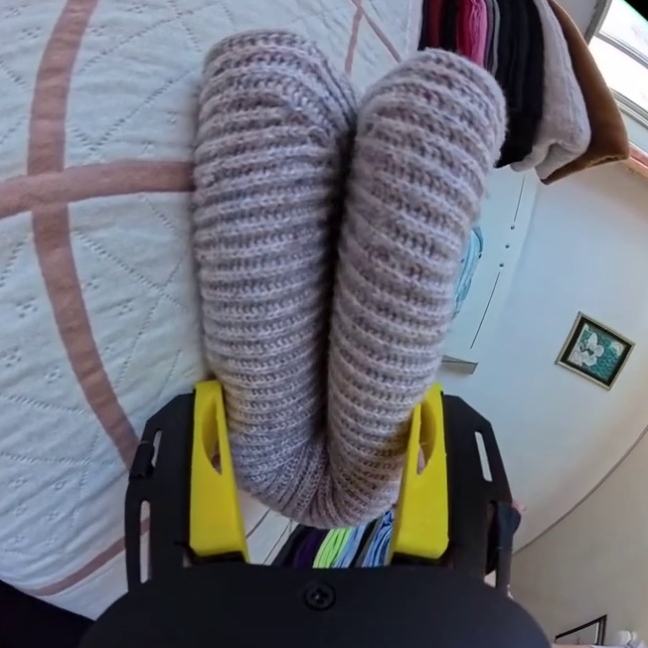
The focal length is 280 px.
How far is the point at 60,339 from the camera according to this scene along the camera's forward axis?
8.1 centimetres

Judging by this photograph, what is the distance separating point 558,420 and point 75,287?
10.051 ft

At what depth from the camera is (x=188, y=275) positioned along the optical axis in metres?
0.14

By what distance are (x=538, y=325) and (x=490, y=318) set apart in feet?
1.38

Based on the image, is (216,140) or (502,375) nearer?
(216,140)

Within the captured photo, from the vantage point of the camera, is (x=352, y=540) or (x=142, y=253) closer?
(x=142, y=253)

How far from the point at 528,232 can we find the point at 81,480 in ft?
8.14

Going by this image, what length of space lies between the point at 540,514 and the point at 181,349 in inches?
155.78

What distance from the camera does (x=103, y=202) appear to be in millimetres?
84

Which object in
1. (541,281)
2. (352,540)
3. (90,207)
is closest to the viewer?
(90,207)

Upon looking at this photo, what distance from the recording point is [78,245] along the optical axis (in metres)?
0.08

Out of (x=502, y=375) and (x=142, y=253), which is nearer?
(x=142, y=253)

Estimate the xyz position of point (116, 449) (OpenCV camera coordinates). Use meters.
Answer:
(-0.114, 0.063, 0.115)

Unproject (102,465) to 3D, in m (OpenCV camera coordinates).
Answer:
(-0.120, 0.070, 0.106)

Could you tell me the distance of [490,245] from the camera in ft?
6.27

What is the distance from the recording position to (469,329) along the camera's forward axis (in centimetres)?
213.8

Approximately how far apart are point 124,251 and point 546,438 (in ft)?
10.33

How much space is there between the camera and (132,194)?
95 mm

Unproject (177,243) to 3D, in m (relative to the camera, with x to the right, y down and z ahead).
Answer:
(-0.070, -0.042, 0.124)

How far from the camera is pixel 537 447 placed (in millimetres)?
2098

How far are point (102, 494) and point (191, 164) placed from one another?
7.17 inches

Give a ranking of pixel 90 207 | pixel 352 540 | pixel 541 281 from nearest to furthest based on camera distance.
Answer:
1. pixel 90 207
2. pixel 352 540
3. pixel 541 281

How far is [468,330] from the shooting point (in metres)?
2.14
